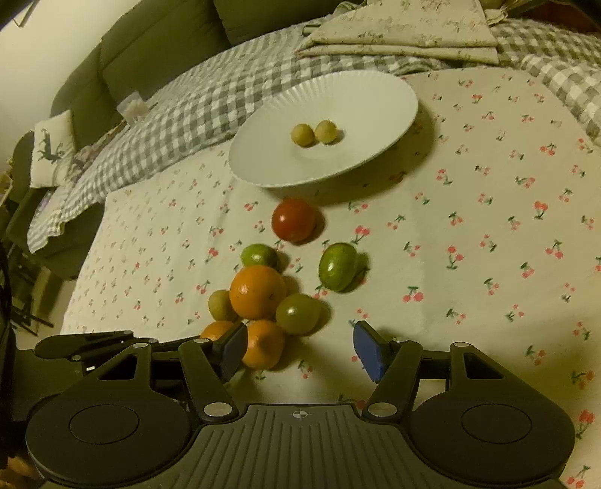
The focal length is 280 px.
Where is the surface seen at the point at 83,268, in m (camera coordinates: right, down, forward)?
(-0.437, 0.016, 0.435)

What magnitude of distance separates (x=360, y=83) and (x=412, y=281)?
0.818ft

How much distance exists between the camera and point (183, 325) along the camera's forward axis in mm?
247

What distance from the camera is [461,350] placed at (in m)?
0.079

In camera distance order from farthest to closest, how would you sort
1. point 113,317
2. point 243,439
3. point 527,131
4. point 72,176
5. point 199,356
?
point 72,176, point 113,317, point 527,131, point 199,356, point 243,439

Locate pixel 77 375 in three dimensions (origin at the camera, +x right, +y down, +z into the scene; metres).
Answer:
(-0.139, 0.071, 0.121)

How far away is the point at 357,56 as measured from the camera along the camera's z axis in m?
0.310

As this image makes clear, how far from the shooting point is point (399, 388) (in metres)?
0.065

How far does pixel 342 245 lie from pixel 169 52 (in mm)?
987

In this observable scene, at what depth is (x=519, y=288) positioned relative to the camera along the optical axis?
143mm

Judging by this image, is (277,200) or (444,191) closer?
(444,191)

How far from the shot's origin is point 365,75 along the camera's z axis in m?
0.279

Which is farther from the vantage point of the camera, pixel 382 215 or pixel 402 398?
pixel 382 215

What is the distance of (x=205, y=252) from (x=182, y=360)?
22.1cm

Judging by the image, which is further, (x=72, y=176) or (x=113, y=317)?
(x=72, y=176)

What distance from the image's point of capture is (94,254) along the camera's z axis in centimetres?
43.6

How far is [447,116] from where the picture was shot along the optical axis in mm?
241

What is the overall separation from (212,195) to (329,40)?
27.9cm

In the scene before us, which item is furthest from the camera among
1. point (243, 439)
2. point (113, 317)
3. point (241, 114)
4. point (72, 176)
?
point (72, 176)

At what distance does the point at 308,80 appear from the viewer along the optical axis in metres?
0.321

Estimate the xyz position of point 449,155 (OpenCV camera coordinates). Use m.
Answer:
(0.135, -0.096, 0.220)

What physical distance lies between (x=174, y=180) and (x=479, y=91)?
17.85 inches

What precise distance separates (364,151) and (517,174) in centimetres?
14.3
